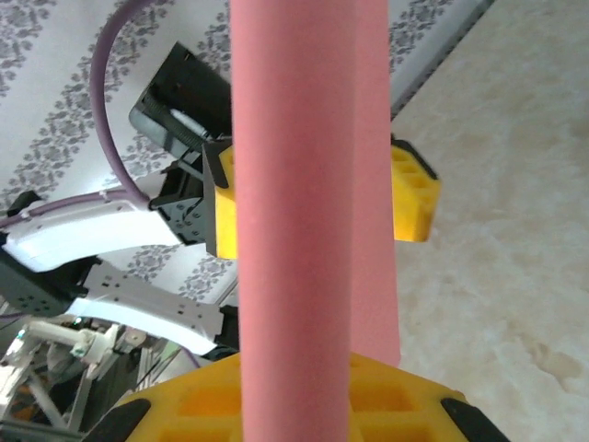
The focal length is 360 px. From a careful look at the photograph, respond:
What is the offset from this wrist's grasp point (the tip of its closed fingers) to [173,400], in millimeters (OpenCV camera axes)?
(-22, -4, -30)

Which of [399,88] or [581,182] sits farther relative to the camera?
[399,88]

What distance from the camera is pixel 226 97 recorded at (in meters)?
0.270

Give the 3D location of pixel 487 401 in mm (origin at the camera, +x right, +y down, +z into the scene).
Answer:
(193, 177, 358)

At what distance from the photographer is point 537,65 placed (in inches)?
20.51

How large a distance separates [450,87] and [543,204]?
32.4cm

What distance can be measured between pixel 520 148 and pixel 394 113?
1.063 ft

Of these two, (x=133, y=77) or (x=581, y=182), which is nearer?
(x=581, y=182)

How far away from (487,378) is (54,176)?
74.3 centimetres

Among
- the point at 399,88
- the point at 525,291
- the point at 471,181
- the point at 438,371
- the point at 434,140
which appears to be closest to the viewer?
the point at 525,291

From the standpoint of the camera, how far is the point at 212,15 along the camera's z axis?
2.053 feet

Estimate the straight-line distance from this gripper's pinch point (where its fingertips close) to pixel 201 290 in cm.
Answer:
83.9

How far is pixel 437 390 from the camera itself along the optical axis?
2.60 inches

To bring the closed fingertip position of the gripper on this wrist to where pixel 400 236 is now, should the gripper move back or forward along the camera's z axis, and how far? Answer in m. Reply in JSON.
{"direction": "forward", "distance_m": 0.098}

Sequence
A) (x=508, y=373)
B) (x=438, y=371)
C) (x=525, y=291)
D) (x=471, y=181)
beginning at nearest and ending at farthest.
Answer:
1. (x=508, y=373)
2. (x=525, y=291)
3. (x=438, y=371)
4. (x=471, y=181)

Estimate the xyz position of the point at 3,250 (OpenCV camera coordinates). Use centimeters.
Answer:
(-29.1, 2.5, 35.8)

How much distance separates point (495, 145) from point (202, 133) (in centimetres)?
42.8

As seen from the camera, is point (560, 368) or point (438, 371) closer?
point (560, 368)

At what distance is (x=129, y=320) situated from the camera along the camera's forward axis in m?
0.475

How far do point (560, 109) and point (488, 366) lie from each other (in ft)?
1.107

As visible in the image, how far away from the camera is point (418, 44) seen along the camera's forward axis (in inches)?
29.30

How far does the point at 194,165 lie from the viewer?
0.295 metres

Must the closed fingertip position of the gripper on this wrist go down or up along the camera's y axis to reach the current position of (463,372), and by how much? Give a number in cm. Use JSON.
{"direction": "down", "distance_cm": 12.5}

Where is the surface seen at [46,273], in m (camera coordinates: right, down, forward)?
(-0.273, 0.053, 0.395)

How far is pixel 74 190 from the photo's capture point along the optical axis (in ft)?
2.227

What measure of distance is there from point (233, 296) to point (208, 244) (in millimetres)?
719

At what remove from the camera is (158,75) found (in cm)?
24.2
